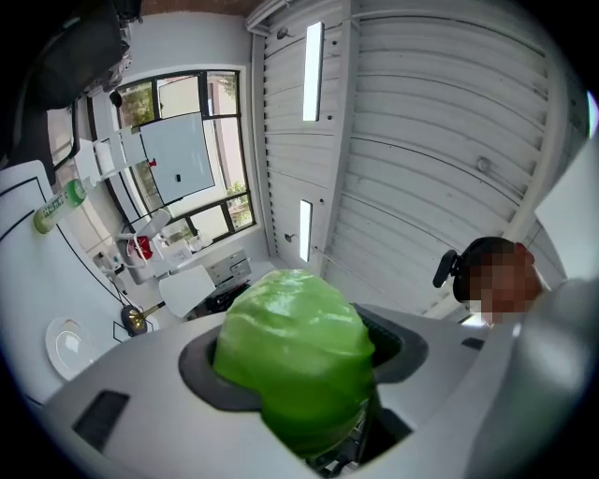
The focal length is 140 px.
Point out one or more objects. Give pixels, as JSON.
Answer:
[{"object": "cabbage", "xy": [298, 360]}]

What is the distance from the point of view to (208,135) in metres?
1.980

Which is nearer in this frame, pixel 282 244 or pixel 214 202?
pixel 214 202

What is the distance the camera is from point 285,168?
2.397 metres

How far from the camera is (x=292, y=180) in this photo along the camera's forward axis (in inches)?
95.01

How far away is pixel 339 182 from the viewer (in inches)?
65.07

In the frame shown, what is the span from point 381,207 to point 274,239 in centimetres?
316.4

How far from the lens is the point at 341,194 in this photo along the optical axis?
5.947 feet

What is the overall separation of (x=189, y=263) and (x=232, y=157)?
245.0 centimetres

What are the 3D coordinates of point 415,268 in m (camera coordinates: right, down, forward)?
(1.415, 0.363, 1.466)

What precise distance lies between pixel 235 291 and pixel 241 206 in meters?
2.240

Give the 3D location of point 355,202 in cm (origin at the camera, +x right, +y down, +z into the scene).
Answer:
(69.6, -47.4, 173.7)

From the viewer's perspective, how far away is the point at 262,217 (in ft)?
11.692

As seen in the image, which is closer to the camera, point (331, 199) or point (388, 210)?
point (388, 210)

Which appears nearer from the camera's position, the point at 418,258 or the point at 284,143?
the point at 418,258

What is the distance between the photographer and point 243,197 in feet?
10.494

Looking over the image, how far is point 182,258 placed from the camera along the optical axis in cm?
210.0

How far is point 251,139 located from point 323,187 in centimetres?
180.8
